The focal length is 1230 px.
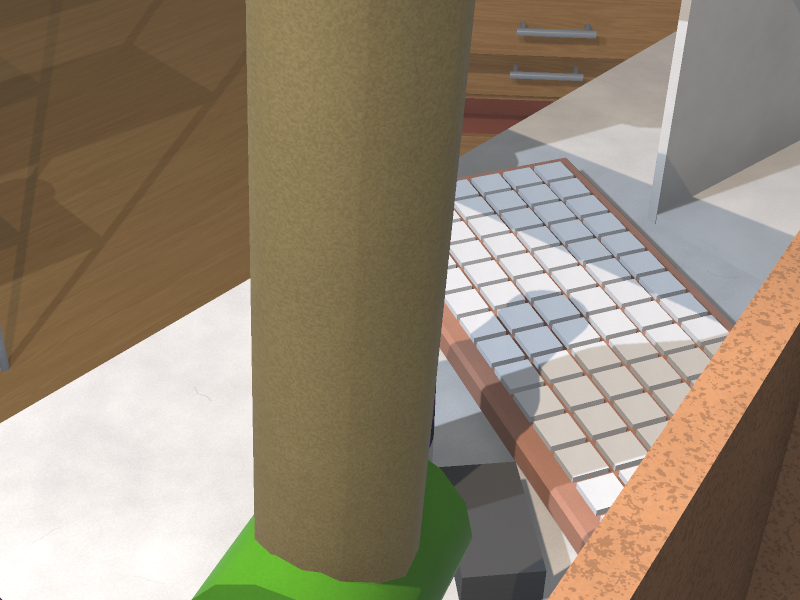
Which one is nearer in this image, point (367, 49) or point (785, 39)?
point (367, 49)

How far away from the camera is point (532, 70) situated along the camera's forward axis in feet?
6.284

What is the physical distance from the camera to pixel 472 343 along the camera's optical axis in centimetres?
55.6

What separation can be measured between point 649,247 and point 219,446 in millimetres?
244

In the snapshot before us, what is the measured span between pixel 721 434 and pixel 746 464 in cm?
3.1

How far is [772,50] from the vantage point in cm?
66.3

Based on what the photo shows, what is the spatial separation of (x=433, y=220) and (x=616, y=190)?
466mm

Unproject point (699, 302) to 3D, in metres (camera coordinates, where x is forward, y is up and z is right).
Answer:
(0.584, -0.001, 0.142)

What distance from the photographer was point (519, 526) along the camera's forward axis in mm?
464

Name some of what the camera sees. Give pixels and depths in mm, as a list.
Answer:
- block [497,535]: 460 mm

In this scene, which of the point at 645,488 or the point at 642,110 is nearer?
the point at 645,488

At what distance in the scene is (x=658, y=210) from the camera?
2.171 feet

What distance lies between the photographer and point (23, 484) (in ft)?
1.638

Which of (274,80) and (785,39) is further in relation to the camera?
(785,39)

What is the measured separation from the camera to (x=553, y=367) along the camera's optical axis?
0.538 metres

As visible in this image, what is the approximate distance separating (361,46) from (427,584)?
0.158m

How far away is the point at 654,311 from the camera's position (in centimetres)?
57.3

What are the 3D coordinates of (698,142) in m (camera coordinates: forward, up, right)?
(0.657, 0.084, 0.159)
